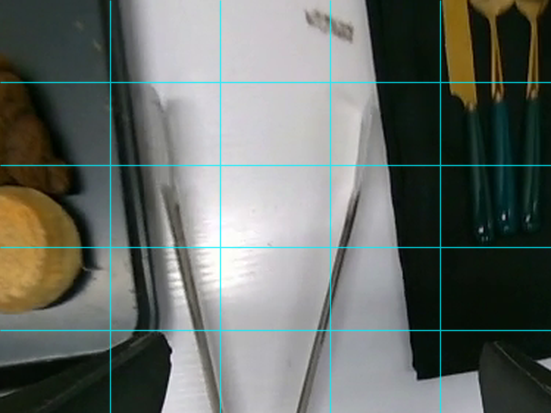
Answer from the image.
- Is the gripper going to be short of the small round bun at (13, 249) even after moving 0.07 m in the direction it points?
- Yes.
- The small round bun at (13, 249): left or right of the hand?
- Left.
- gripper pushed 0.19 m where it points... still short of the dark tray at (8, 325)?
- No.
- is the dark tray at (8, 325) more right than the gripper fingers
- No.
